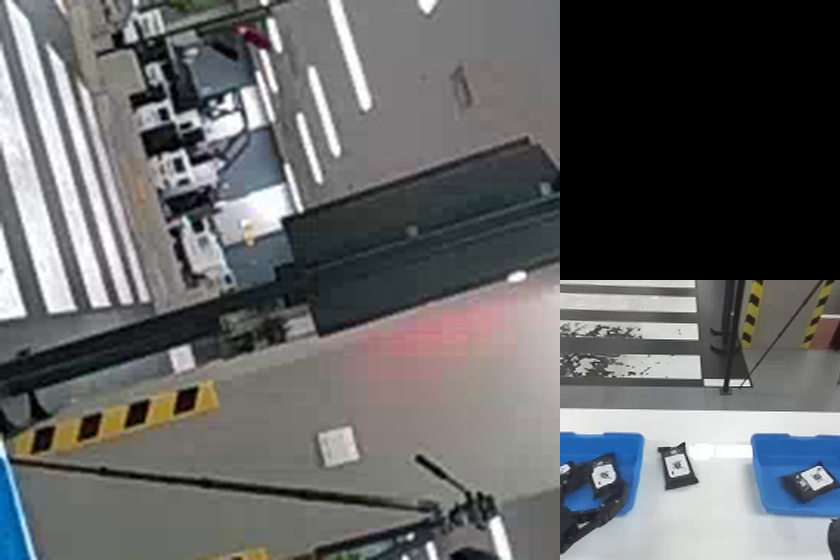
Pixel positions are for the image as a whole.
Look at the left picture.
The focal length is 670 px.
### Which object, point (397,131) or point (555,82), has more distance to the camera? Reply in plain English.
That would be point (397,131).

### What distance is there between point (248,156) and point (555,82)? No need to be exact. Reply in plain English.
I'd say 6.6 meters.

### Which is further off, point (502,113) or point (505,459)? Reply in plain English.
Point (502,113), by depth.

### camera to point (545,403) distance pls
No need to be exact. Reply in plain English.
Depth: 2.5 meters.

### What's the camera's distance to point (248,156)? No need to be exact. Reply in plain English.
The camera is 9.8 meters from point (248,156).

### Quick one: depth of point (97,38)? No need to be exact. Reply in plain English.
Around 7.5 meters.

